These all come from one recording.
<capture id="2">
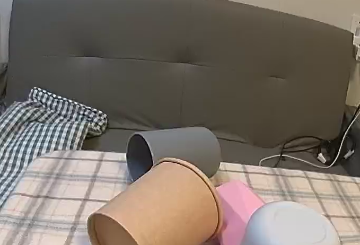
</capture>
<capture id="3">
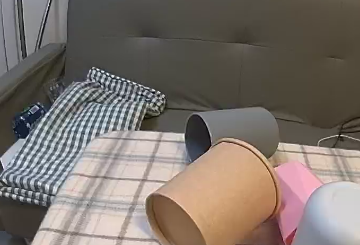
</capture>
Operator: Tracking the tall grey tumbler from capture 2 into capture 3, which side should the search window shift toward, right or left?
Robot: right
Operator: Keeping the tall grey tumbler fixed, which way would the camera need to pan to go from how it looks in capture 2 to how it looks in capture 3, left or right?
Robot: left
